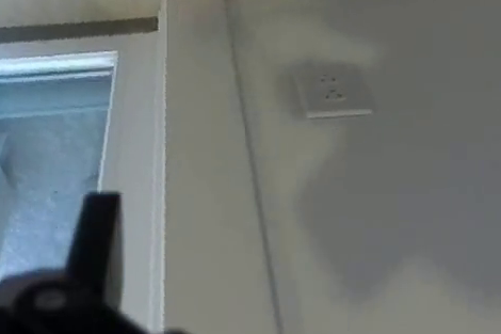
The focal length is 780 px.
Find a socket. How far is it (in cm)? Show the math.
Location: (335, 93)
Edge pixels: (294, 89), (368, 89)
Size in the image = 368 − 294 = 74 px
Physical size ≈ 8.0 cm
Depth = focal length × physical size / size in the image = 780 × 8.0 / 74 = 84.3 cm
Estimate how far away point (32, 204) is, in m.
1.417
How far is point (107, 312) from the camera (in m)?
0.113
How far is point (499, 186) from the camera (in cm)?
69.3
